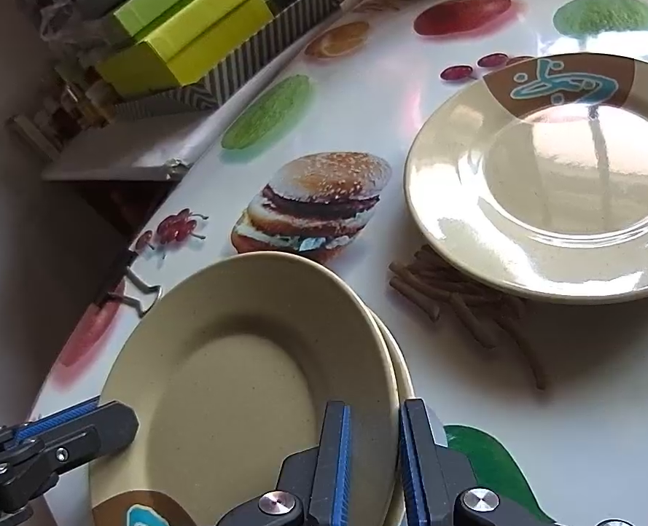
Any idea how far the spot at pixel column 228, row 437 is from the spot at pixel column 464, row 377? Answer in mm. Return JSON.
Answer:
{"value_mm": 87}
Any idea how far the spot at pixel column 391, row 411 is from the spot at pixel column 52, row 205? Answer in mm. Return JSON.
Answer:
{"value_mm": 1049}
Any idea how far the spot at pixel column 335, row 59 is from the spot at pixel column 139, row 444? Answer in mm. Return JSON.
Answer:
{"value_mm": 321}
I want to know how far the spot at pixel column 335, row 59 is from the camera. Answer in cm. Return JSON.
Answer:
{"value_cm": 35}
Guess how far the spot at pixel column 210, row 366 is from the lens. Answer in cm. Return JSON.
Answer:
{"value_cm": 17}
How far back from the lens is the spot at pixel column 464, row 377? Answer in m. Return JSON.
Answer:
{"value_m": 0.14}
